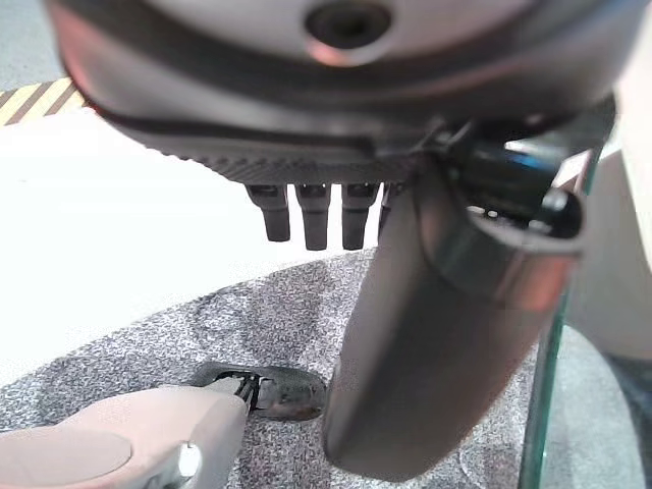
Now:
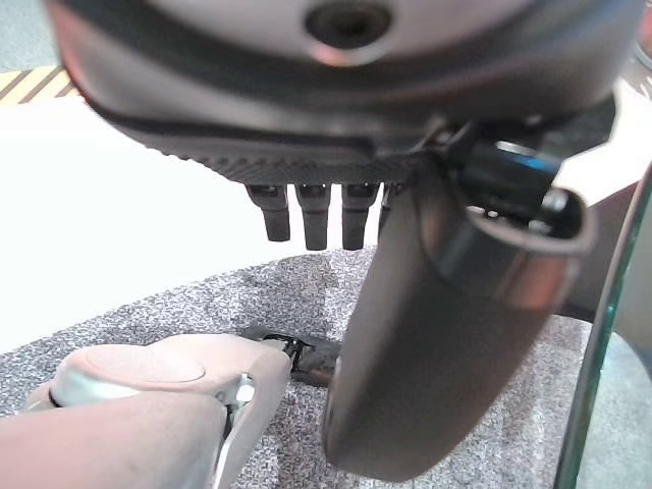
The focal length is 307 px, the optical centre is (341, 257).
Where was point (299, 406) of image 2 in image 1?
[265, 445]
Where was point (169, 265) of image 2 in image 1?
[106, 307]
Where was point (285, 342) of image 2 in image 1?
[241, 379]
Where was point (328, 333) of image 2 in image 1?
[291, 360]
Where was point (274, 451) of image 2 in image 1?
out of view
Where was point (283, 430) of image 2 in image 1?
[250, 474]
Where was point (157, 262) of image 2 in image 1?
[91, 305]
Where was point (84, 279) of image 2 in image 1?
[10, 334]
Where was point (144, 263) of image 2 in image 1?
[76, 308]
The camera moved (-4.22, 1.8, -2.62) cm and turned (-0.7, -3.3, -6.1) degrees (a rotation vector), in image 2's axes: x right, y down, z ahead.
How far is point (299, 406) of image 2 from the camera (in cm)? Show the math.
Same point in image 1: (265, 445)
Lens distortion: small
With the camera's turn undone = (265, 445) rotated by (0.7, 3.3, 6.1) degrees = (265, 429)
Disparity in x = 265 − 299 = -34 px
Pixels from centre = 265 − 341 = -76 px
Depth = (focal length × move right − pixels from centre × move ahead) / disparity = (307 × (-4.22) − (-76) × (-2.62)) / (-34) = (-1295.54 − 199.12) / (-34) = -1494.66 / (-34) = 44.0 cm
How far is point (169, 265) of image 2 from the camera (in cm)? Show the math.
Same point in image 1: (106, 307)
Lens distortion: small
With the camera's turn undone = (106, 307) rotated by (0.7, 3.3, 6.1) degrees = (130, 278)
Disparity in x = 130 − 169 = -39 px
Pixels from centre = 130 − 341 = -211 px
Depth = (focal length × move right − pixels from centre × move ahead) / disparity = (307 × (-4.22) − (-211) × (-2.62)) / (-39) = (-1295.54 − 552.82) / (-39) = -1848.36 / (-39) = 47.4 cm
